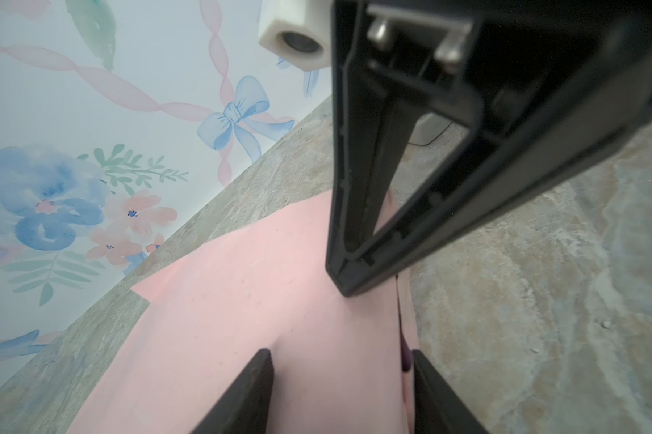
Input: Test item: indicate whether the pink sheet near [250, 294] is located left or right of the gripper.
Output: Left.
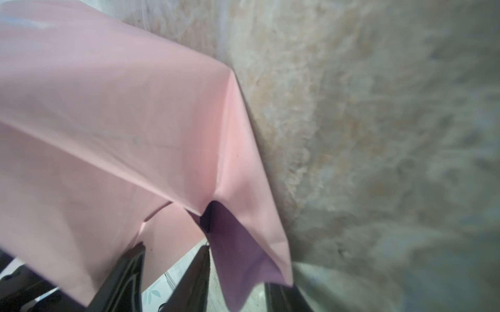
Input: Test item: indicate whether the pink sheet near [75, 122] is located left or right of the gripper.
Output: Left.
